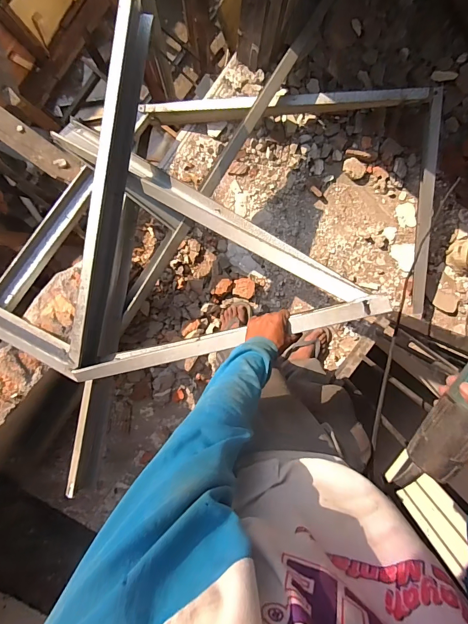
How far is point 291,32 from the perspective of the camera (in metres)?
0.957

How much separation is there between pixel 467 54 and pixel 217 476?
1.434m

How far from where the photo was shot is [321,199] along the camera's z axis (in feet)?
4.081

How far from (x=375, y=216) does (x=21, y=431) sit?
4.877 feet

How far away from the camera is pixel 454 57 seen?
3.417 ft

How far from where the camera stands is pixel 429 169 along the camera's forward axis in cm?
105.2

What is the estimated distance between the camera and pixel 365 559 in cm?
32.5

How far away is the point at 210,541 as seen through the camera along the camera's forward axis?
27.7 cm

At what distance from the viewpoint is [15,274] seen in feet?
3.644

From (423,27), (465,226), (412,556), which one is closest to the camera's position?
(412,556)

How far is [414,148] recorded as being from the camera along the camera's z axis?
46.38 inches

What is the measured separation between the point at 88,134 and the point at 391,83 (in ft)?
3.275

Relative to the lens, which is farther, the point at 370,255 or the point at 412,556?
the point at 370,255

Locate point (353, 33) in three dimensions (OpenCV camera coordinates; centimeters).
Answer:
(38.8, -90.7, 102.8)

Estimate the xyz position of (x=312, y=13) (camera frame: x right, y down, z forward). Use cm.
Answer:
(23.7, -89.4, 94.7)

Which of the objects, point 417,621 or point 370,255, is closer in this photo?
point 417,621

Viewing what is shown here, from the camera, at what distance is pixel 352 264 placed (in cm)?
130.2

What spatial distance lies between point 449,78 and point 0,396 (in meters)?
1.694

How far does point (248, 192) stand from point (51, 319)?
777mm

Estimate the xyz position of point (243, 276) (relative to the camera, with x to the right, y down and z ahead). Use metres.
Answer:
(0.040, -0.142, 1.289)

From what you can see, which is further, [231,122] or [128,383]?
[128,383]

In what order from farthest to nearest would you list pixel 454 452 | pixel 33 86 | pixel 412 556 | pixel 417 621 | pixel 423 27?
pixel 33 86, pixel 423 27, pixel 454 452, pixel 412 556, pixel 417 621

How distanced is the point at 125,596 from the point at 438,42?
1.520 meters
